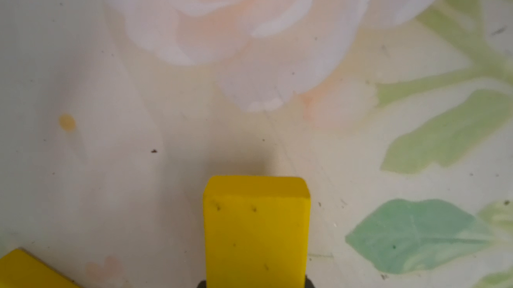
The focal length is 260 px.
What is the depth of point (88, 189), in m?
0.104
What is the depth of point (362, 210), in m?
0.101
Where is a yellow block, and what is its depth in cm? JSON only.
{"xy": [256, 209], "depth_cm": 7.3}
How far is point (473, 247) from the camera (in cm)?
10.3
